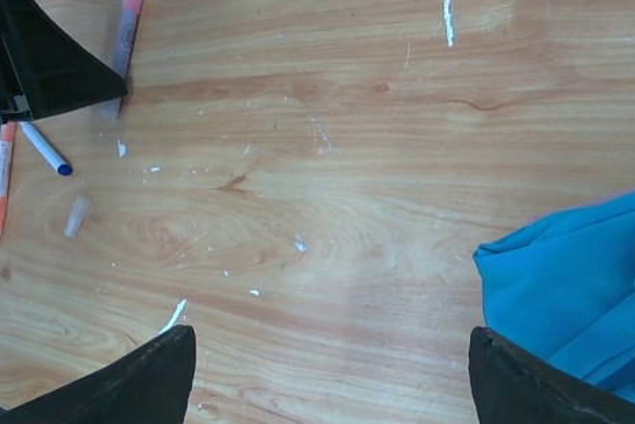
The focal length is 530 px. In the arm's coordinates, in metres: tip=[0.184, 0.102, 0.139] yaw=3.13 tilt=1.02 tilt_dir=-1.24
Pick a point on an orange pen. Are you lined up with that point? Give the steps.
Orange pen: pixel (4, 192)
Spot straight below the gripper: (450, 322)
Gap right in the picture ≈ -0.396 m
Gap up in the picture ≈ 0.104 m
Picture right, in the arm's axes = (cos(yaw), sin(yaw)) = (cos(3.13), sin(3.13)) = (-1.000, 0.012)
Picture up, in the arm's axes = (-sin(yaw), cos(yaw)) = (-0.012, -1.000)
Move = gap right × picture right + gap up × picture up = -0.396 × (-1.000, 0.012) + 0.104 × (-0.012, -1.000) = (0.395, -0.109) m
New position = tip + move = (0.184, 0.102) + (0.395, -0.109) = (0.579, -0.007) m
Length of the move = √(0.395² + (-0.109)²) = 0.410 m
Lined up (within 0.02 m)? 0.410 ≥ 0.02, so no
